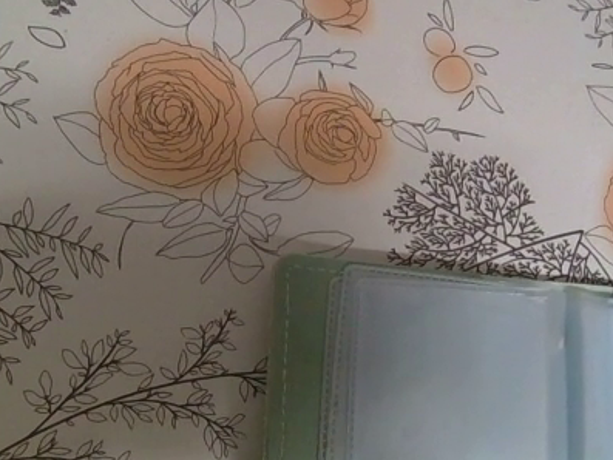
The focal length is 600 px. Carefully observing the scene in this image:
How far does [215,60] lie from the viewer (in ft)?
0.524

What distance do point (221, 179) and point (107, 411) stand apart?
0.206ft

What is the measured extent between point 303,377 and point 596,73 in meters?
0.132

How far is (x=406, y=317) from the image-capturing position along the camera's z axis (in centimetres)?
15.9

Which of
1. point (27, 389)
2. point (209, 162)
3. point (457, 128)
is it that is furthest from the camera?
point (457, 128)

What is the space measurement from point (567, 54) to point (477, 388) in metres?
0.106

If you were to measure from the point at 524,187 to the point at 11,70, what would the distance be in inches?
5.52

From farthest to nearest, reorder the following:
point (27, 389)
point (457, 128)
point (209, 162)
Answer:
point (457, 128)
point (209, 162)
point (27, 389)

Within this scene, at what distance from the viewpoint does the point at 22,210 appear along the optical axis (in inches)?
5.47

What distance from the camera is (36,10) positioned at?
15.0cm

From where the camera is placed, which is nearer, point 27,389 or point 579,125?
point 27,389

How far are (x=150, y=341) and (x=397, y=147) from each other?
84 mm

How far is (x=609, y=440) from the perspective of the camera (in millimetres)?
165

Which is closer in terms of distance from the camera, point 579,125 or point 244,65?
point 244,65

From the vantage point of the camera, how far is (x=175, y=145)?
15.2 cm

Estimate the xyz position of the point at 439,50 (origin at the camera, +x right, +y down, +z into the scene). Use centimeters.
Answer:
(3.8, -5.1, 17.9)

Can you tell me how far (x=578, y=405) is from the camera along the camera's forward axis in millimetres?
165

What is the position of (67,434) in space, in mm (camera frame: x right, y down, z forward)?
(-55, 47, 131)

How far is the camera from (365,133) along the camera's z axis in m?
0.167

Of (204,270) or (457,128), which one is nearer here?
(204,270)

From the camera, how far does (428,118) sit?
0.173 meters

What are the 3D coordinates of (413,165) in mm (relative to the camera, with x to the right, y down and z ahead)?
(29, -17, 169)

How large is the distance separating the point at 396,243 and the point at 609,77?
9.1 centimetres
